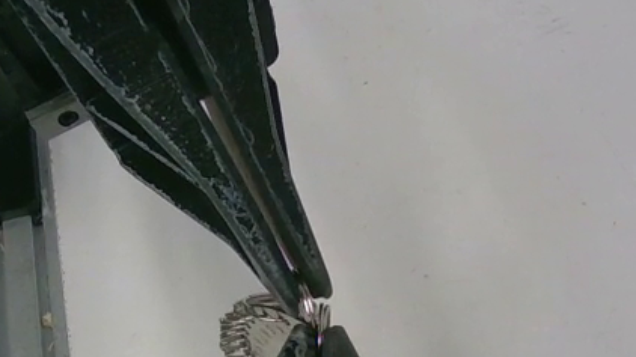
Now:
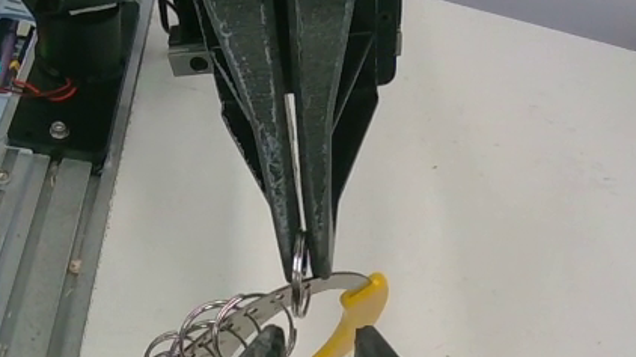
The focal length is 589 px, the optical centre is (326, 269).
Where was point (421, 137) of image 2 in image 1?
[343, 56]
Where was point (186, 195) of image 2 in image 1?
[126, 212]
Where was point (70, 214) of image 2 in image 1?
[26, 273]
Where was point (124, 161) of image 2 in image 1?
[58, 202]
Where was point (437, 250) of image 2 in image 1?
[390, 170]
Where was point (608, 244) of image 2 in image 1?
[573, 92]
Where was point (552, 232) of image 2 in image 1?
[508, 103]
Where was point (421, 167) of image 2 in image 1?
[351, 89]
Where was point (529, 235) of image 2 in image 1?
[484, 116]
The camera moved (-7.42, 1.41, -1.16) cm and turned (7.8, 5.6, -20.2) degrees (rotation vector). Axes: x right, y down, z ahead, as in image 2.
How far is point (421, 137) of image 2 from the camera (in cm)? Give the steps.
Match in image 1: (343, 56)
Lens distortion: small
Corrected for the turn = (343, 56) rotated by (-7.8, -5.6, 20.2) degrees = (343, 150)
Disparity in x = 343 - 421 = -78 px
Pixels from centre = 343 - 326 = 17 px
Depth = (focal length * move right - pixels from centre * move ahead) / disparity = (589 * (-7.42) - 17 * (-1.16)) / (-78) = (-4370.38 - (-19.72)) / (-78) = -4350.66 / (-78) = 55.8 cm
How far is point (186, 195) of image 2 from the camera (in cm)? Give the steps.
Match in image 1: (126, 212)
Lens distortion: small
Corrected for the turn = (126, 212) rotated by (-7.8, -5.6, 20.2) degrees = (83, 213)
Disparity in x = 83 - 186 = -103 px
Pixels from centre = 83 - 326 = -243 px
Depth = (focal length * move right - pixels from centre * move ahead) / disparity = (589 * (-7.42) - (-243) * (-1.16)) / (-103) = (-4370.38 - 281.88) / (-103) = -4652.26 / (-103) = 45.2 cm
